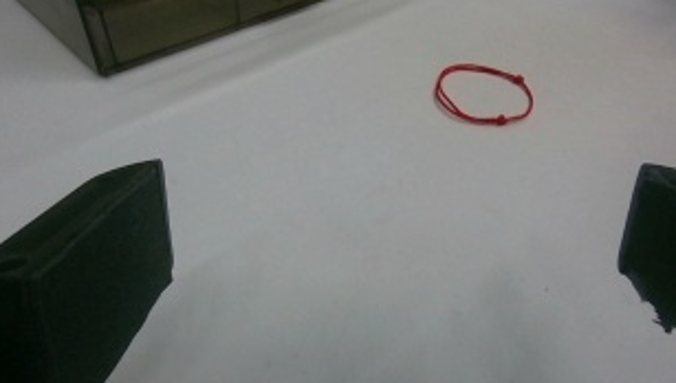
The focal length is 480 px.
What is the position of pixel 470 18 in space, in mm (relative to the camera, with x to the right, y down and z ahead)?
(85, -112, 300)

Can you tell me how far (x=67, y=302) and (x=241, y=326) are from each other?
88mm

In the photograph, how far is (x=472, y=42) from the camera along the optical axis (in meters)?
0.278

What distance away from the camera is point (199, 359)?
0.141 metres

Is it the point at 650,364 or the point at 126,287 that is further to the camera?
the point at 650,364

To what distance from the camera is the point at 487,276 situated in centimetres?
16.5

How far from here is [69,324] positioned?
6.6 cm

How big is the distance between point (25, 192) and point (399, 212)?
0.141 metres

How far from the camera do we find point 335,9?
29.9cm

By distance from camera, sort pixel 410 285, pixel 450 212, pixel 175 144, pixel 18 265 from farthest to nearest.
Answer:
1. pixel 175 144
2. pixel 450 212
3. pixel 410 285
4. pixel 18 265

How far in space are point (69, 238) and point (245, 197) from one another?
0.119m

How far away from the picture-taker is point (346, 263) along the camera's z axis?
16.6 centimetres

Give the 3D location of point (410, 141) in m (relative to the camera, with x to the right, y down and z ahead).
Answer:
(0.032, -0.022, 0.212)

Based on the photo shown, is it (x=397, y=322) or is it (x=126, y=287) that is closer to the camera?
(x=126, y=287)

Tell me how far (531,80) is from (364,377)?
187 millimetres

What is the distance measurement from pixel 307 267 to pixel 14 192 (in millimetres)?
115

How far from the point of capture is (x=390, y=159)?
20.4cm

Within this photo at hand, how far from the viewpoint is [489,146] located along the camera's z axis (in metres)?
0.213

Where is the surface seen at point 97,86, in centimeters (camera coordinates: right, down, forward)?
(-11.5, -5.1, 23.0)

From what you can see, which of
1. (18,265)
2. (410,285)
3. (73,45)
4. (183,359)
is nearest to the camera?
(18,265)

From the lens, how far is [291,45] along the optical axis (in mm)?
266

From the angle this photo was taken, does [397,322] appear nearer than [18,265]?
No

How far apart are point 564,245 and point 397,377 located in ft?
0.270
